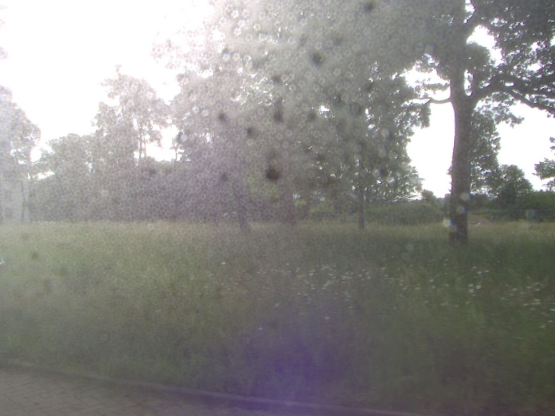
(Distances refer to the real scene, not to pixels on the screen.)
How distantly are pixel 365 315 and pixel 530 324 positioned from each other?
207cm

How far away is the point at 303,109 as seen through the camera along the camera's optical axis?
17.5 metres

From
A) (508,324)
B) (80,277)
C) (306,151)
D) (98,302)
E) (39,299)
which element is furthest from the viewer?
(306,151)

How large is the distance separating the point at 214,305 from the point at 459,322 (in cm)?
267

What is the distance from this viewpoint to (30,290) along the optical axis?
23.2 feet

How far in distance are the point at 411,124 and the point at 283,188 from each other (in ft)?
49.3

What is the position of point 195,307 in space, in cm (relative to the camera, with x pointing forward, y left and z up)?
(596, 92, -107)

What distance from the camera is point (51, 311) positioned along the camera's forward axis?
6.06 meters

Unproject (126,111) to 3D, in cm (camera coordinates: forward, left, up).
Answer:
(6415, 1807, 1112)

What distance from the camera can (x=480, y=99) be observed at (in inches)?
763

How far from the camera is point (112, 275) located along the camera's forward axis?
7.21 metres

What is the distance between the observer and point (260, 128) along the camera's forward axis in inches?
1424

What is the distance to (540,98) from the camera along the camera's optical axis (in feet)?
62.8

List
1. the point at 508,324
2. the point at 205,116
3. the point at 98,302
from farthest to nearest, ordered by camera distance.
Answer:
the point at 205,116, the point at 98,302, the point at 508,324

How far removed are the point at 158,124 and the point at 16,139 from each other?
216 feet

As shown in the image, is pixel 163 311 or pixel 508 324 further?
pixel 163 311

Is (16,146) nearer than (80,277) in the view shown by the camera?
Yes

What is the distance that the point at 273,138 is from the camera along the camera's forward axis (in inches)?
1301

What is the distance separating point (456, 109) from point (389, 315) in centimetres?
1494

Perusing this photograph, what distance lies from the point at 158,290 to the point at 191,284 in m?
0.45

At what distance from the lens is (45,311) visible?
6.12 meters

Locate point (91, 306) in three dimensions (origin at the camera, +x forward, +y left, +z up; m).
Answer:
(6.08, 2.15, -1.09)

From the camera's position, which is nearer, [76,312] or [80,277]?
[76,312]
